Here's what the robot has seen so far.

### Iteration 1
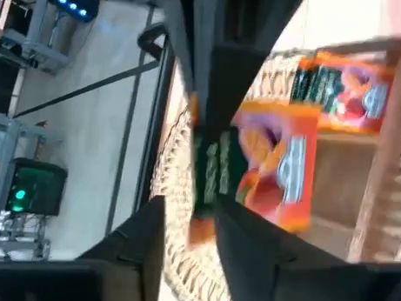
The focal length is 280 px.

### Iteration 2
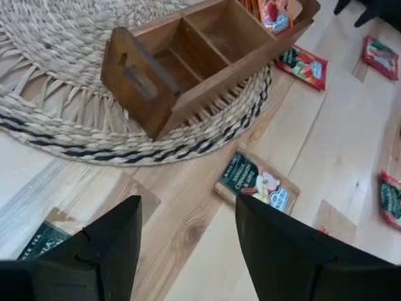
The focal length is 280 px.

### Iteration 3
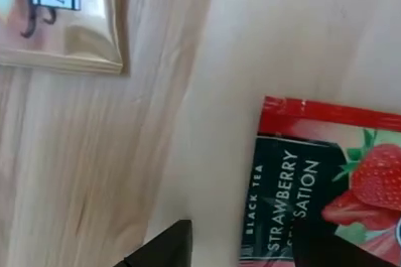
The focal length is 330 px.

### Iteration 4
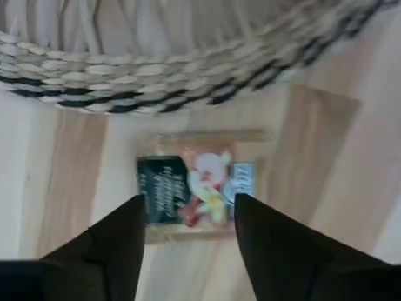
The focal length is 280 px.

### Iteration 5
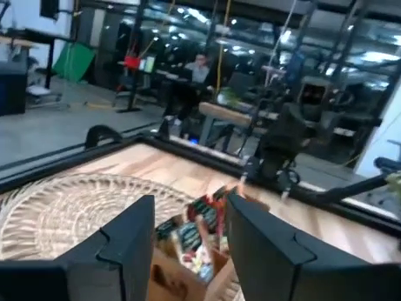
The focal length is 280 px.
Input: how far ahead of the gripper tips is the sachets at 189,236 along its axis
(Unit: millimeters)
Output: 156 mm
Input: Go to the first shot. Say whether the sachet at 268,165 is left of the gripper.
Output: No
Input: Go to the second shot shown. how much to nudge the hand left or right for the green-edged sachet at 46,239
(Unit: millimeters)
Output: Left by 92 mm
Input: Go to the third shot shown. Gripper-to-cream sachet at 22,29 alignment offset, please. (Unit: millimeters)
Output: Left by 59 mm, then up by 63 mm
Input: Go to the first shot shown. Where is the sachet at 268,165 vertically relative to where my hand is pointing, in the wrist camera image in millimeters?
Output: Up by 8 mm
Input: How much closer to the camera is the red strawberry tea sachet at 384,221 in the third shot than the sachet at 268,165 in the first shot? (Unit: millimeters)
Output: 25 mm
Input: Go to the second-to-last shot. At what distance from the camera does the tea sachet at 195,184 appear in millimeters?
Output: 159 mm
